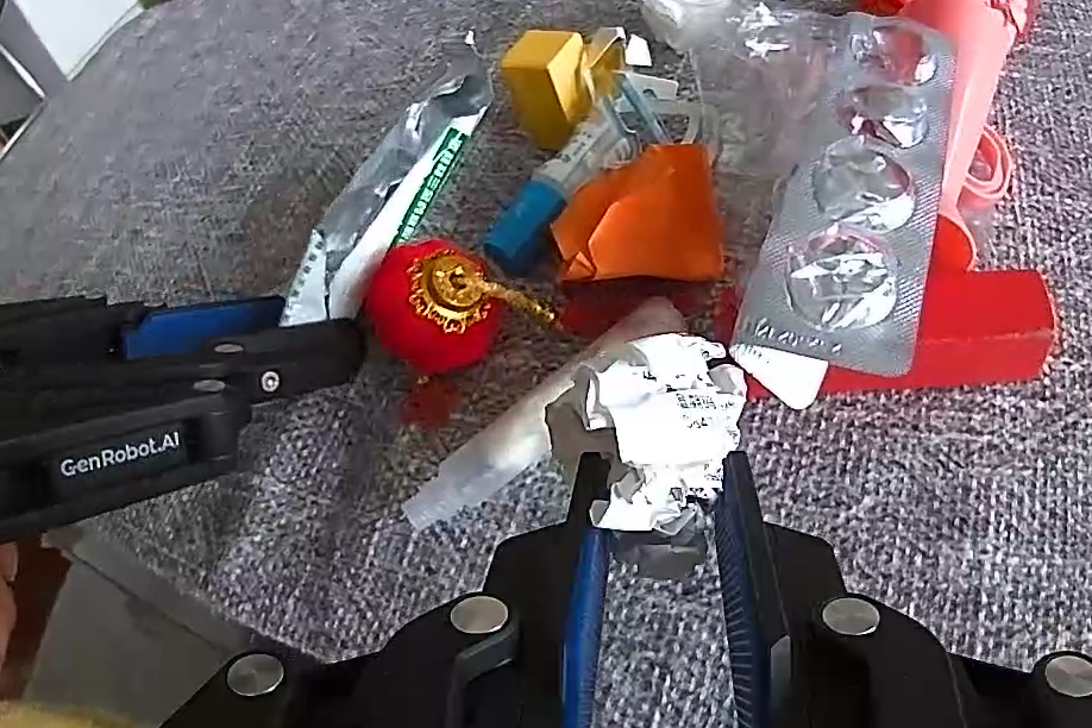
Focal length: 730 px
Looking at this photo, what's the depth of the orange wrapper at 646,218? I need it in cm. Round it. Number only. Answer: 19
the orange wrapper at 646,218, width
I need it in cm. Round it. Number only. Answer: 4
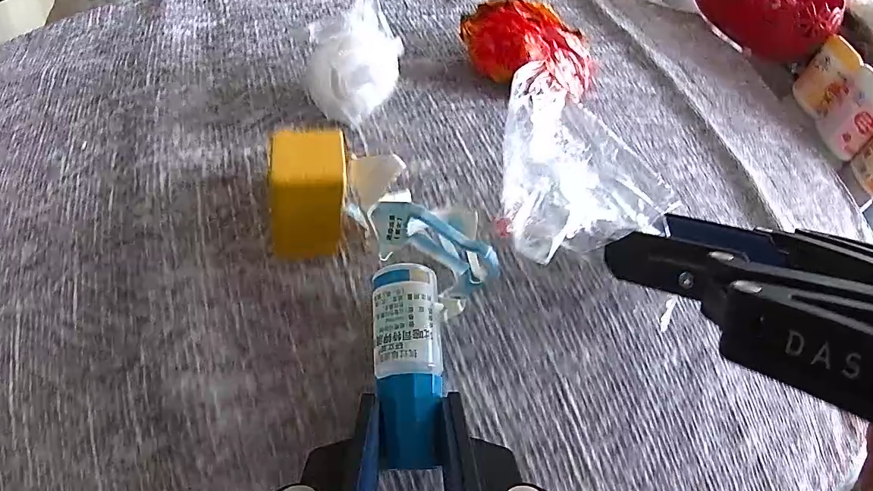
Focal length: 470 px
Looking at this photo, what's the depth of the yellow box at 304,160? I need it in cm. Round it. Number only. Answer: 12
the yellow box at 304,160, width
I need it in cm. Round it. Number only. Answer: 2
